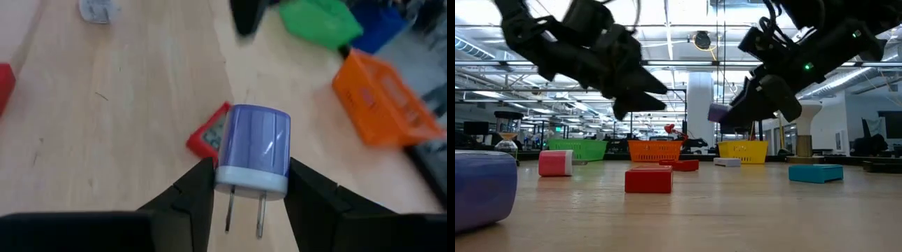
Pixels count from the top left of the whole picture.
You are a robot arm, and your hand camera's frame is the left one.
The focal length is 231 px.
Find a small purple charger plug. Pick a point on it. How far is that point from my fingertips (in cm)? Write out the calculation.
Where the fingertips would meet: pixel (249, 167), depth ~ 10.9 cm
Small purple charger plug: pixel (255, 144), depth ~ 8.9 cm
Ahead = object depth - fingertip depth = 8.9 - 10.9 = -2.0 cm
Right of the fingertips ~ 0.0 cm
Down from the fingertips ~ -1.3 cm
Total distance = sqrt(ahead**2 + right**2 + down**2) = sqrt((-2.0)**2 + 0.0**2 + (-1.3)**2) = 2.4 cm
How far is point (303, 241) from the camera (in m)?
0.081
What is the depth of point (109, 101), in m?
0.190
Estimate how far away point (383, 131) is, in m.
0.303
